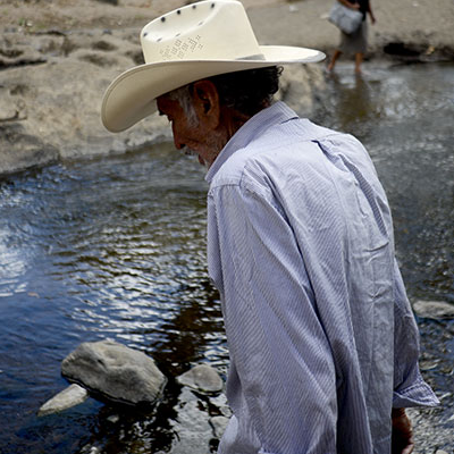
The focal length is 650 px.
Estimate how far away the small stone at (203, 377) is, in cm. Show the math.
Edge pixels: (184, 372), (222, 391)
Physical span: about 22.1 cm
Span in the image = sqrt((222 - 184)^2 + (391 - 372)^2) = 42 px
Depth = focal length * physical span / span in the image = 650 * 22.1 / 42 = 342.0 cm
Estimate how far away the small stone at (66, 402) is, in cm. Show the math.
Edge pixels: (38, 414), (85, 389)
Physical span: about 26.9 cm
Span in the image = sqrt((85 - 38)^2 + (414 - 389)^2) = 53 px
Depth = focal length * physical span / span in the image = 650 * 26.9 / 53 = 329.9 cm
